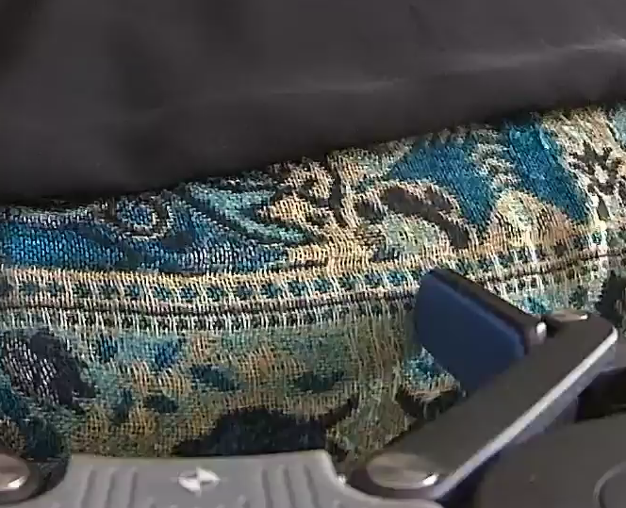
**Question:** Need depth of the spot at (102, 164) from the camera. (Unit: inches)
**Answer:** Roughly 6.7 inches.

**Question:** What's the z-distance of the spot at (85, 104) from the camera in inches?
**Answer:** Around 7.0 inches.

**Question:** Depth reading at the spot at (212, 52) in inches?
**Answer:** Depth: 7.7 inches.

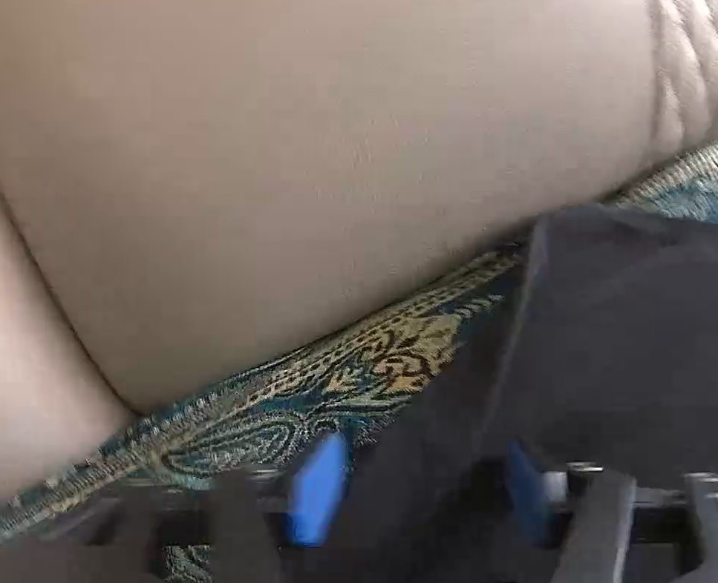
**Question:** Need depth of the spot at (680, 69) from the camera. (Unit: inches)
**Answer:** Roughly 9.9 inches.

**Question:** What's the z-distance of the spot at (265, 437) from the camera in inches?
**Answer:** Around 7.2 inches.

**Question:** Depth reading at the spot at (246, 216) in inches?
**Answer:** Depth: 8.0 inches.

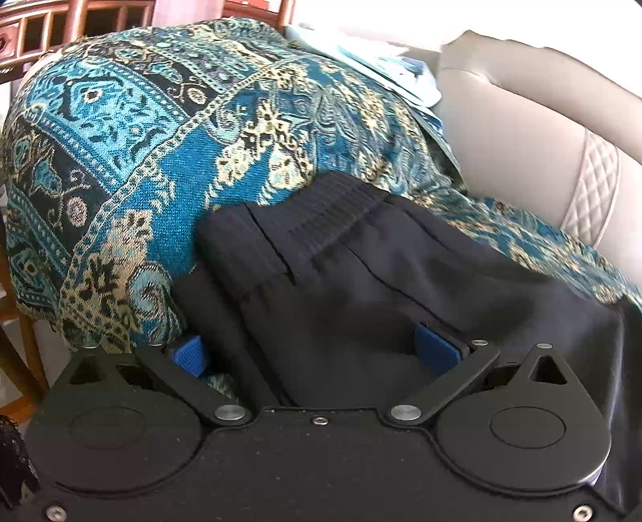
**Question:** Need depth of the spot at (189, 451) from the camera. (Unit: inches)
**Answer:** Roughly 1.7 inches.

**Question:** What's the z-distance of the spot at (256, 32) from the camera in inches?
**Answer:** Around 11.1 inches.

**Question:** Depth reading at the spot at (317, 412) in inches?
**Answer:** Depth: 2.3 inches.

